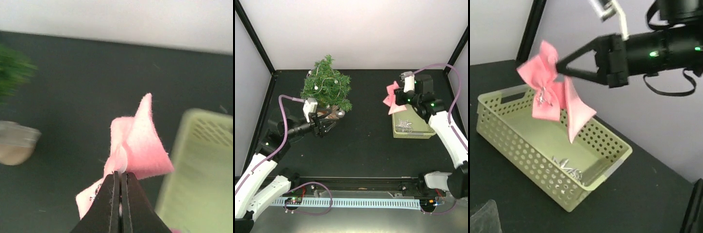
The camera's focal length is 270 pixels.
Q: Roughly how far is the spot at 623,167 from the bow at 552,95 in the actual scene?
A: Around 14.4 inches, point to point.
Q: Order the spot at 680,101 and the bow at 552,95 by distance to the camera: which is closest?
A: The bow at 552,95 is nearer the lens.
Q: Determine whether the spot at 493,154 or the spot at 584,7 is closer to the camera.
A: Looks like the spot at 493,154.
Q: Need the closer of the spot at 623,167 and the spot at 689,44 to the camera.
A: The spot at 689,44 is closer.
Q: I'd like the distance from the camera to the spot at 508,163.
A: Depth: 21.3 inches.
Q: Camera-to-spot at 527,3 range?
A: I'd say 34.0 inches.
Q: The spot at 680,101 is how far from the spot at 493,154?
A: My estimate is 20.5 inches.
